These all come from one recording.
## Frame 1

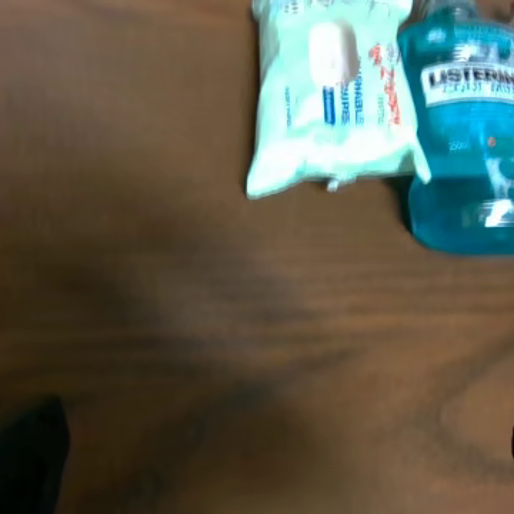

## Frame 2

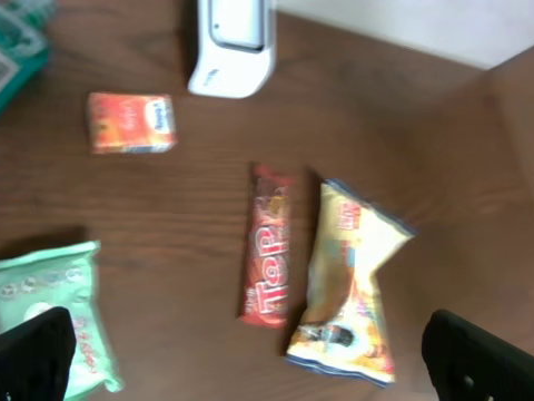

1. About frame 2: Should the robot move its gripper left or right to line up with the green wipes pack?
left
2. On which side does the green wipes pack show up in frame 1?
right
